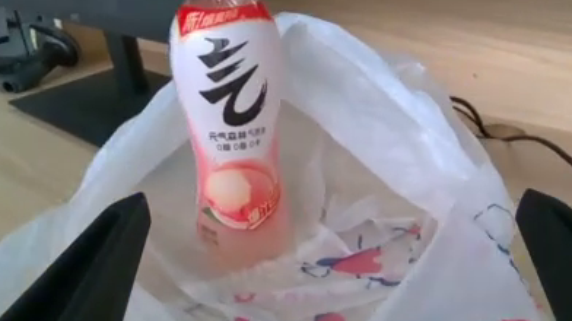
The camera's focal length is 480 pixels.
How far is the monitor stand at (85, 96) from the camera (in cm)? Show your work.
Real size ≈ 13.8 cm
Edge pixels: (54, 125), (137, 52)
Size in the image = √((137 - 54)² + (125 - 52)²) = 111 px
Depth = focal length × real size / size in the image = 480 × 13.8 / 111 = 59.7 cm
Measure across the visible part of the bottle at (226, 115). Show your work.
Real size ≈ 5.4 cm
Edge pixels: (186, 117), (277, 113)
Size in the image = √((277 - 186)² + (117 - 113)²) = 91 px
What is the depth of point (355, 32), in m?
0.62
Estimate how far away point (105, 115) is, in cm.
58.5
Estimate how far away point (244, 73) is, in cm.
26.3
